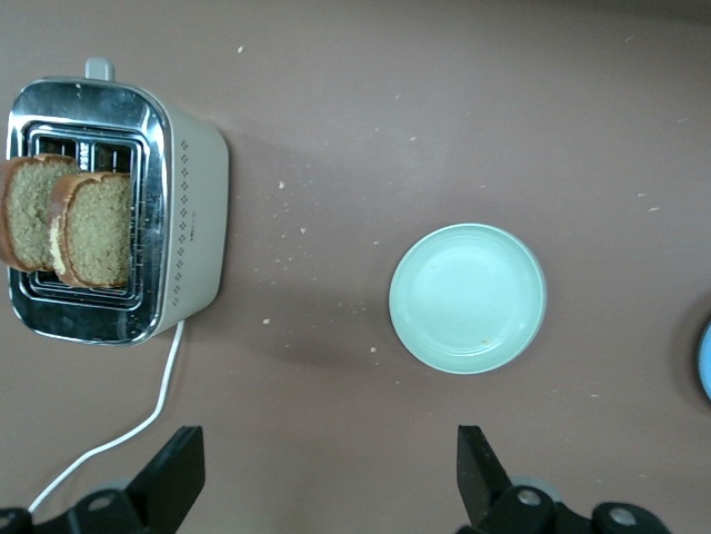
Give the depth of the spot at pixel x=462, y=197 relative to the camera. [centimetres] Tell me briefly.
Answer: About 56.1 cm.
How far off is the spot at pixel x=332, y=108 from whoever took this picture? [centimetres] Tell me briefly.
Answer: Around 55.2 cm.
Please tell me the depth of the spot at pixel x=43, y=185 as seen from the camera. [centimetres] Tell me briefly.
Answer: Approximately 38.3 cm.
